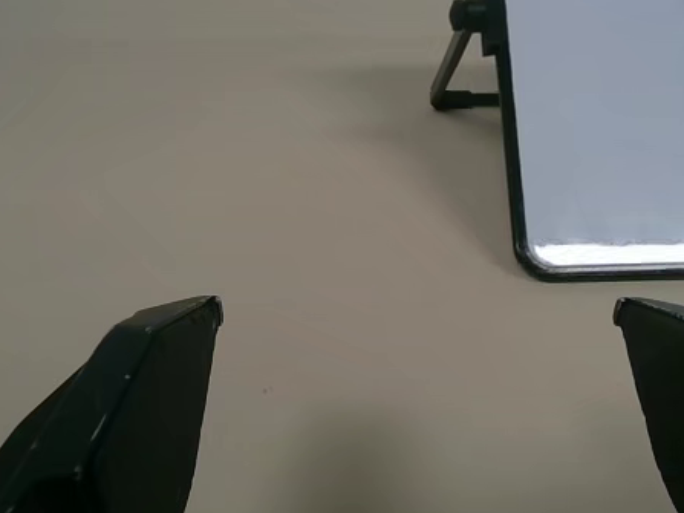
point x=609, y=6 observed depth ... 24.6 centimeters
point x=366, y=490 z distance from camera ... 15.0 centimeters
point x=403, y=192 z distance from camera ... 28.8 centimeters
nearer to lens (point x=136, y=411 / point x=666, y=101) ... point x=136, y=411
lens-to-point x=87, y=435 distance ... 6.2 centimeters
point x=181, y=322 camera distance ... 8.4 centimeters
